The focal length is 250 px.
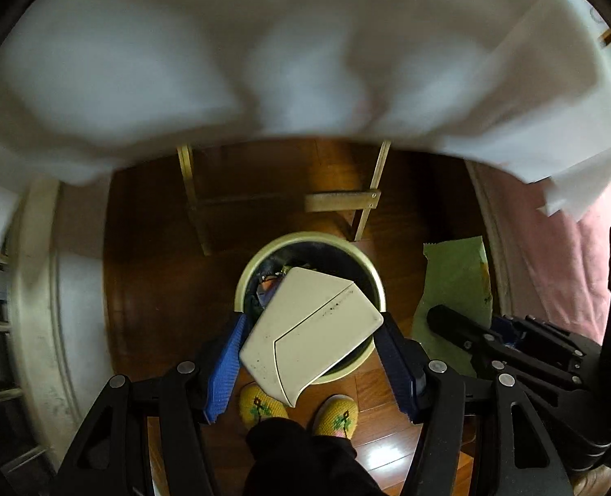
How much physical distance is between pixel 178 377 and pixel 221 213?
46.6 cm

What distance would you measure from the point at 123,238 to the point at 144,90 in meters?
0.676

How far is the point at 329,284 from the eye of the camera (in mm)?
107

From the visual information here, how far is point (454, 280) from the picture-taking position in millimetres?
138

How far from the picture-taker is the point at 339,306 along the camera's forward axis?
4.04 inches

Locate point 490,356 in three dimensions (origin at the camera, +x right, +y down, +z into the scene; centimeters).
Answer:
(9.2, 5.4, 9.2)

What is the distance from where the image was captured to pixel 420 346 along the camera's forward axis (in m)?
0.086

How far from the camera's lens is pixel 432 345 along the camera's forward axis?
0.465 ft

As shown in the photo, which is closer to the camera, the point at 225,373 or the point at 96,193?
the point at 225,373

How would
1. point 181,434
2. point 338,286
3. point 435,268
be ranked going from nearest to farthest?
point 181,434, point 338,286, point 435,268

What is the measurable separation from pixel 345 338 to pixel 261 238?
1.861 ft

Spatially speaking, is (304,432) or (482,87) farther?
(304,432)

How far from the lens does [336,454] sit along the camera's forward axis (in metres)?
0.377

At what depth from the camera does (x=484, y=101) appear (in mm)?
86

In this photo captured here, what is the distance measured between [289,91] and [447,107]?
0.077 m

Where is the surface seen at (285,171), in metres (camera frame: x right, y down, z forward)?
(-0.057, -0.223, 0.712)

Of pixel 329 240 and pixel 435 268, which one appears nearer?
pixel 435 268

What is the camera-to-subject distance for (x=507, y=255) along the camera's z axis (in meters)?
0.400

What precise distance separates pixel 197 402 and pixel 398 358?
71 millimetres

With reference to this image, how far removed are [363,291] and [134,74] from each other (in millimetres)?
428

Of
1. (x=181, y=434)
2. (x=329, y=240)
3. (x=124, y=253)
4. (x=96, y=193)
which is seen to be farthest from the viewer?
(x=124, y=253)

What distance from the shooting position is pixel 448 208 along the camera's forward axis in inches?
25.83

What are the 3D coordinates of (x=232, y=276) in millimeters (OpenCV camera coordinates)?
(-184, 70, 611)
